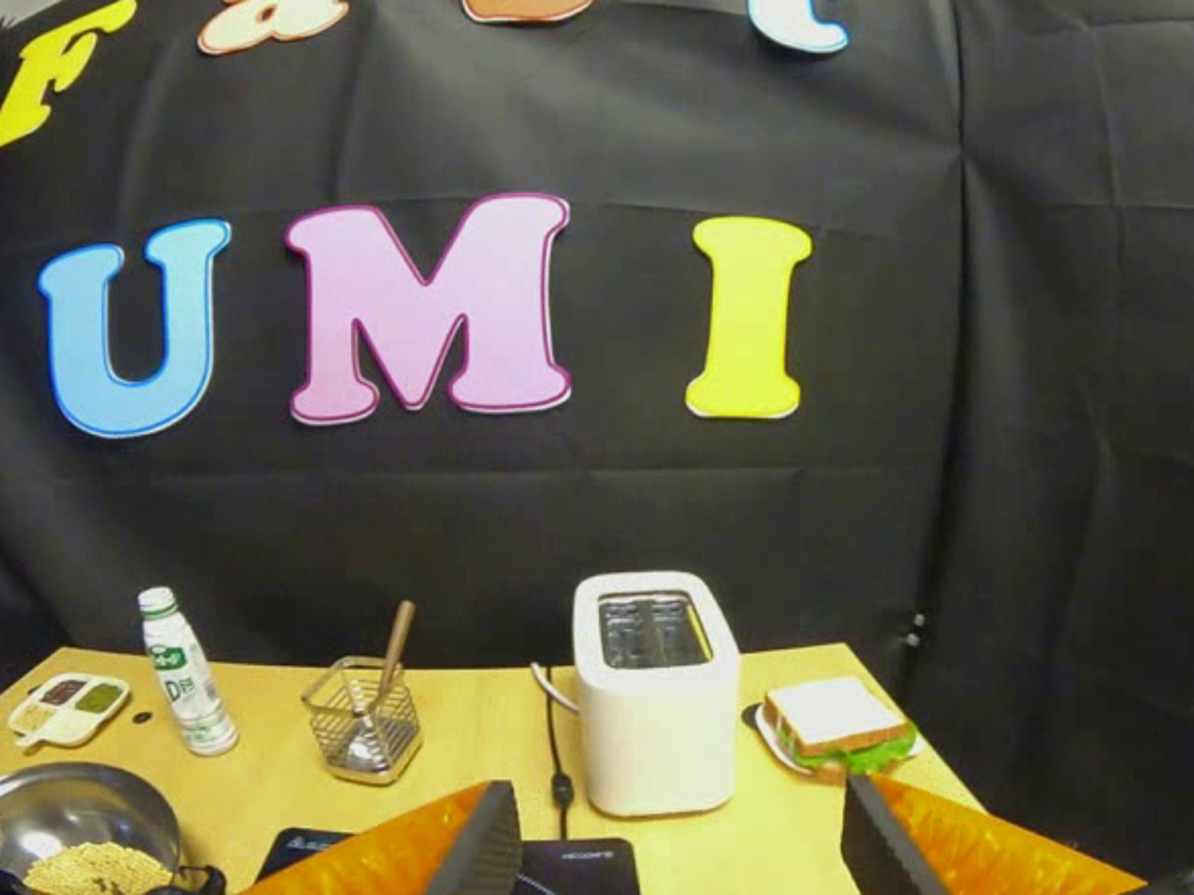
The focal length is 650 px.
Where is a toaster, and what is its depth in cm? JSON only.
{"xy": [656, 660], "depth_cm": 48.3}
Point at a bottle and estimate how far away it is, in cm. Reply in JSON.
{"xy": [177, 660], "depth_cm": 49.2}
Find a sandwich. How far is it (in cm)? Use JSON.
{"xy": [837, 731], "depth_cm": 53.0}
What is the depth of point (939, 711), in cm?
102.7
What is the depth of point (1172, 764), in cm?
61.2
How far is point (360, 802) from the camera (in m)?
0.493
